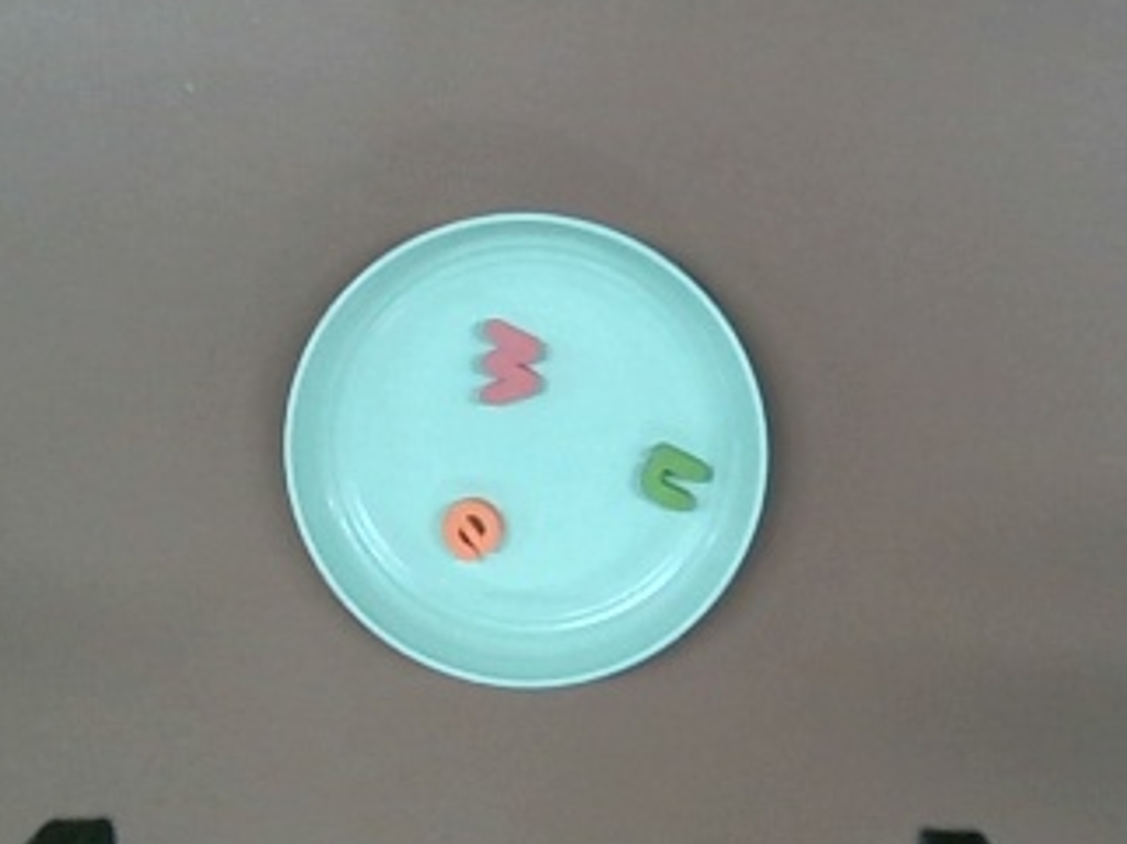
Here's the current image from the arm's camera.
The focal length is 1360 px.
narrower than 41 centimetres, the green plate?
Answer:
Yes.
